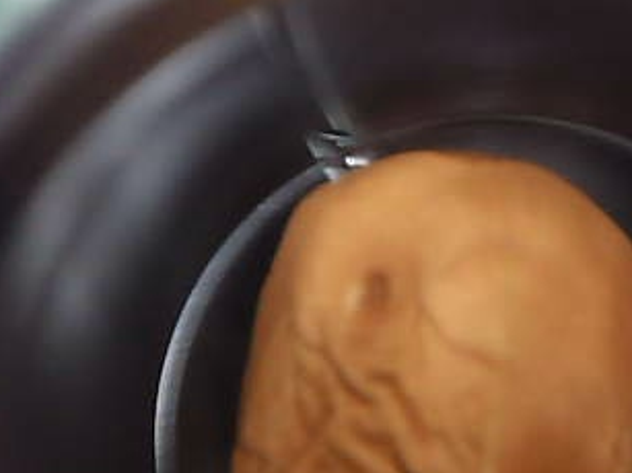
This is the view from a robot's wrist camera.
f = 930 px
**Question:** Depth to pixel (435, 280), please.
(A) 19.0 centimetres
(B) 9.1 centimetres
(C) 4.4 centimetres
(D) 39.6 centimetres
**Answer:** (B)

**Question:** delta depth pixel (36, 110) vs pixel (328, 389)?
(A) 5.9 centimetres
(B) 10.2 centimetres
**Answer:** (A)

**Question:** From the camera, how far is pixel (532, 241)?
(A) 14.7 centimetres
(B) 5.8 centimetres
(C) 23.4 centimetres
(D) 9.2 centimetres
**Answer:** (D)

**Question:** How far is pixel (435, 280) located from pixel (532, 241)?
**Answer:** 1.1 centimetres

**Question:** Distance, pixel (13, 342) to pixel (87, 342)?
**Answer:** 1.2 centimetres

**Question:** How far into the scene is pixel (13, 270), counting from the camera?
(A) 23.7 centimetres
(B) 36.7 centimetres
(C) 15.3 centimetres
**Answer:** (C)

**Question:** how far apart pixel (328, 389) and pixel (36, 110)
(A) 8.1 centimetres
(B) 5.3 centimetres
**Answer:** (A)

